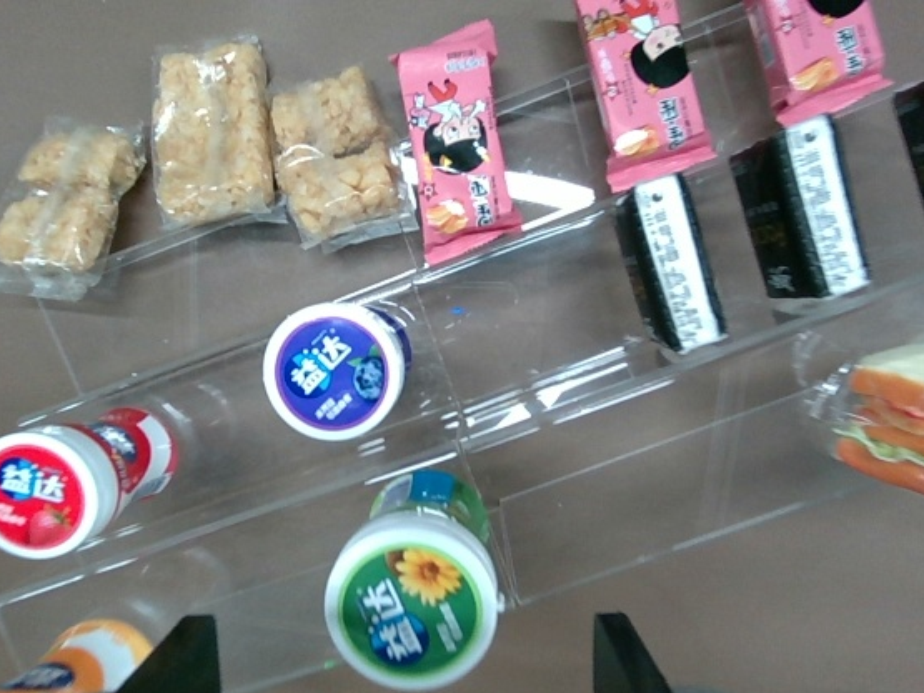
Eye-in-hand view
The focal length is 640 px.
To grasp the lid at (x=335, y=367), the gripper must open about six centimetres.
